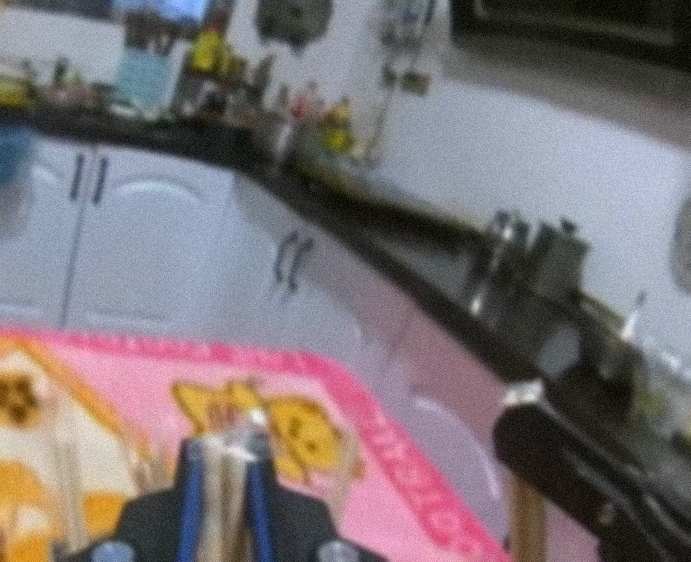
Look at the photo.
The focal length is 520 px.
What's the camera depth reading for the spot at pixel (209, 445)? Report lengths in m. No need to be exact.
0.1
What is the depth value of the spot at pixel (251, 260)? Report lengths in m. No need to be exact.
1.3
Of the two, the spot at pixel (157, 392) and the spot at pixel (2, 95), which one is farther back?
spot at pixel (2, 95)
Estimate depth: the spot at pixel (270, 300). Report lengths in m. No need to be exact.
1.2
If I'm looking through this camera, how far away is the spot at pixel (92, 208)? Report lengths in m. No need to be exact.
1.3
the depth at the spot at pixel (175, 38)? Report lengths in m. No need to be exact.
1.7
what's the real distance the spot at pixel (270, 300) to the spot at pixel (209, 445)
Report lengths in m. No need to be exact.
1.1
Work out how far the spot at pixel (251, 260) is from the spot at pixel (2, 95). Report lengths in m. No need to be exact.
0.9
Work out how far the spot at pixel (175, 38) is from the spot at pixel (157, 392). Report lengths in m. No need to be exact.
1.6
